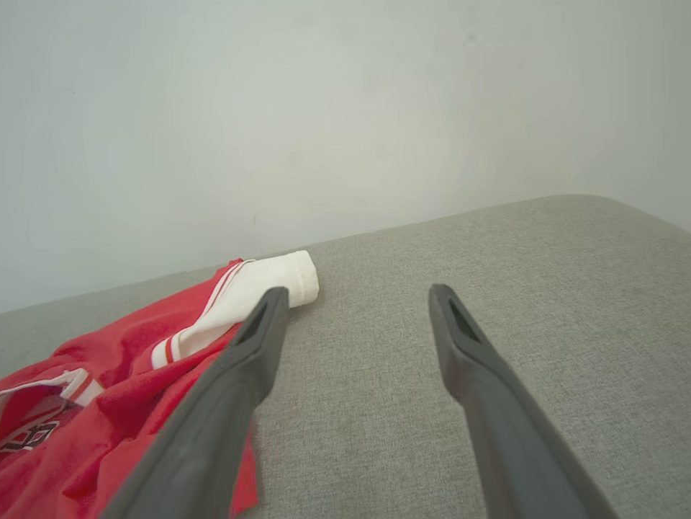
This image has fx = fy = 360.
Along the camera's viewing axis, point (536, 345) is 22.0 cm out.
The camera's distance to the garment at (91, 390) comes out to 20.7 cm.
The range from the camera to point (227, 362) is 8.1 cm.
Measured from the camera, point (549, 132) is 52.7 cm away.
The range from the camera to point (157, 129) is 52.6 cm.
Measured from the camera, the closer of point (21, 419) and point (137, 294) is point (21, 419).
